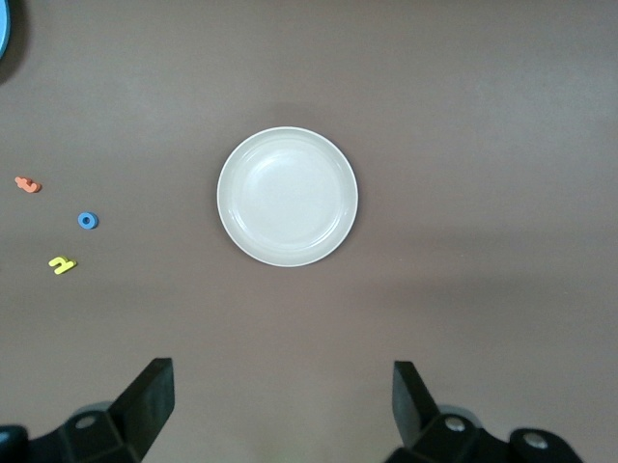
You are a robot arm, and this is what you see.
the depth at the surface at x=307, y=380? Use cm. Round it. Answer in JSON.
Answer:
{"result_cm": 61}
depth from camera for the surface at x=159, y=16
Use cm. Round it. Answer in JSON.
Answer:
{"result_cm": 50}
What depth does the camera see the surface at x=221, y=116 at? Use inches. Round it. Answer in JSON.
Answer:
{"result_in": 21}
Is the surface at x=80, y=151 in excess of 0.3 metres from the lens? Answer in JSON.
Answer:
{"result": true}
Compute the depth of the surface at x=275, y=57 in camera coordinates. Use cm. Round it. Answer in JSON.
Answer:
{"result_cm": 51}
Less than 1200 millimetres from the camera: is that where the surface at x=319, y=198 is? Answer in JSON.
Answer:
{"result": true}
